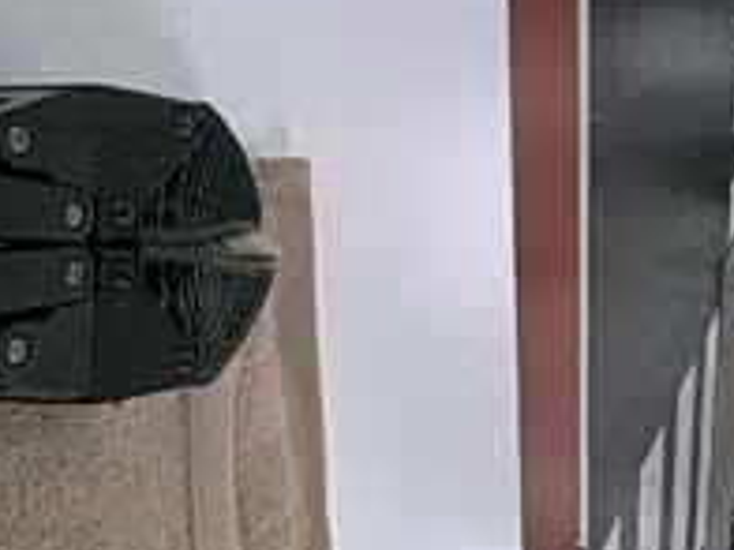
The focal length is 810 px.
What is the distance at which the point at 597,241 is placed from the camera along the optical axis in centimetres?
330.3

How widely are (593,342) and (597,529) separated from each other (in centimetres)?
99.8

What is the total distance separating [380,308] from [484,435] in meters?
0.136

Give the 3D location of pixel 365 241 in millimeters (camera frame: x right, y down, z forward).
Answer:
(1, -13, 308)

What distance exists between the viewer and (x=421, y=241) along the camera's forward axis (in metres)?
0.341

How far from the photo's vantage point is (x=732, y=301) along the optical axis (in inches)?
250.35

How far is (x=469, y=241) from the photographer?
378mm

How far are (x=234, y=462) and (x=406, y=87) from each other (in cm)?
15.1

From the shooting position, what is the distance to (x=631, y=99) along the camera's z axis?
349.4cm

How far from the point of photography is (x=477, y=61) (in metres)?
0.360

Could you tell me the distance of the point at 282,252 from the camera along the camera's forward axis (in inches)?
9.97

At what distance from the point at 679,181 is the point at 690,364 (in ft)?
5.001

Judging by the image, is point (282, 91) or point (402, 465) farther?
point (402, 465)

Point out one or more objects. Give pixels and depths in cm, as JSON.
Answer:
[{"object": "brown towel", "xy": [275, 454], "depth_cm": 26.6}]

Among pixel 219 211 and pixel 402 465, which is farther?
pixel 402 465

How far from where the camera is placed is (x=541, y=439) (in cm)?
305.8

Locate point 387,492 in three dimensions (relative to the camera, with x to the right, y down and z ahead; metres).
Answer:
(0.010, 0.091, 0.348)

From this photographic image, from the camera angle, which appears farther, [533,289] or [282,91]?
[533,289]
